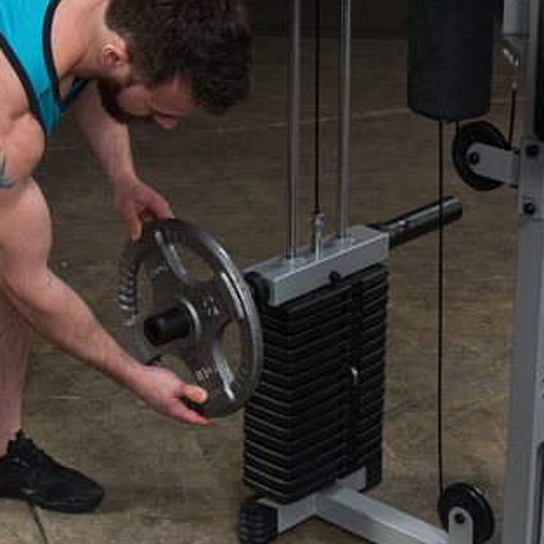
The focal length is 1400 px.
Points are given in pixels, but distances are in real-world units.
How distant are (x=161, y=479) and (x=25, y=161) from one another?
1.08 meters

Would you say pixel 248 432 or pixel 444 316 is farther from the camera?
pixel 444 316

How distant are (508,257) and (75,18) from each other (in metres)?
2.09

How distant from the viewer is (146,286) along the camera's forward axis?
366 centimetres

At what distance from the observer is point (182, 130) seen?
487 centimetres

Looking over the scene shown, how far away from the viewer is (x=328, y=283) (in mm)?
2314

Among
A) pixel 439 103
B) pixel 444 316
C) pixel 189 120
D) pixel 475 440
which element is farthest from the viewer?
pixel 189 120

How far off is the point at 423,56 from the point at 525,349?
52 cm

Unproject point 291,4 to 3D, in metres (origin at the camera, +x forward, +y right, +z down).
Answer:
(2.16, 0.03, -0.41)

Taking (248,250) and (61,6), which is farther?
(248,250)

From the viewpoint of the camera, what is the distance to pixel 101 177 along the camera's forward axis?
4.43 metres

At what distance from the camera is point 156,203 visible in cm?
229

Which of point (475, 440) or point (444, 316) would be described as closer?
point (475, 440)

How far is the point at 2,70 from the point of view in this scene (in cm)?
179

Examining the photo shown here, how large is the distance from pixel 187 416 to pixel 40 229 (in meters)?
0.38

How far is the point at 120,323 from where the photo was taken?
133 inches

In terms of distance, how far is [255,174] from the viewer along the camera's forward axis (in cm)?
439

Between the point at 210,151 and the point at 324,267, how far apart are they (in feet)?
7.84

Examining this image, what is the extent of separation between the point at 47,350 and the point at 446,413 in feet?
3.08

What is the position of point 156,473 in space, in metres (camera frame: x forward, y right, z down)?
(2.75, -0.23, 0.39)

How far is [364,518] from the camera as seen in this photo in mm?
2497

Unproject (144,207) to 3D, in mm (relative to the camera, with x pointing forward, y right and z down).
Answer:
(2297, -209, -107)

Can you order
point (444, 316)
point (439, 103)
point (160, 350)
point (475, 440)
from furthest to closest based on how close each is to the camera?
point (444, 316), point (475, 440), point (160, 350), point (439, 103)
